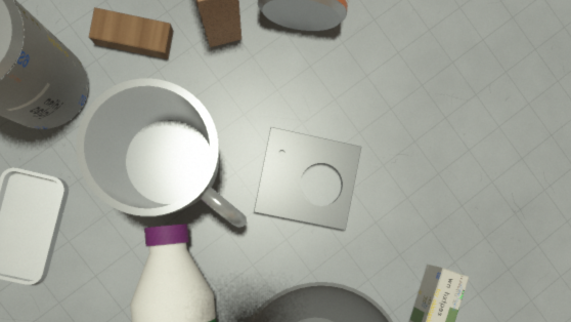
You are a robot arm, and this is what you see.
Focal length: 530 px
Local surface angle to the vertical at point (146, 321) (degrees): 60
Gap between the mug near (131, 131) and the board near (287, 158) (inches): 0.7
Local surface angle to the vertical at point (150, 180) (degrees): 90
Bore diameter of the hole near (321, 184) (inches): 1.3
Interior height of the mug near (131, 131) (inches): 3.3
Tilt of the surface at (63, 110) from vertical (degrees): 0
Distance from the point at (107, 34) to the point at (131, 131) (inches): 2.9
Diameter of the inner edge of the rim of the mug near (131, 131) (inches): 3.0
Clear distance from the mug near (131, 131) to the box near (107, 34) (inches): 1.6
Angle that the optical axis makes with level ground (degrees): 83
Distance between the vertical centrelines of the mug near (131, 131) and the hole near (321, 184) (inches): 4.6
